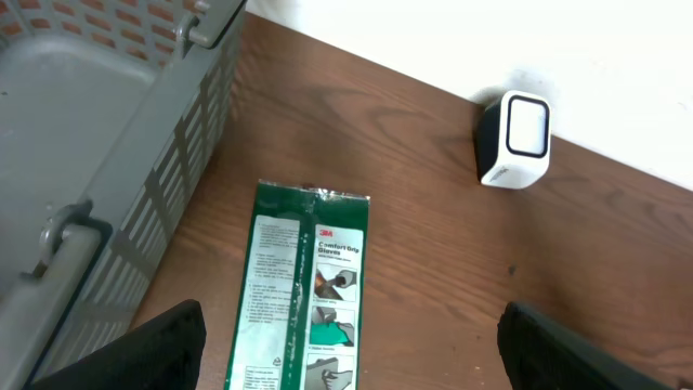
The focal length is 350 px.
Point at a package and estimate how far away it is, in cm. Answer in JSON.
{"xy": [297, 336], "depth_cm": 38.2}
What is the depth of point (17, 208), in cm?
34.1
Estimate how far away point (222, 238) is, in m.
0.40
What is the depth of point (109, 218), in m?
0.19
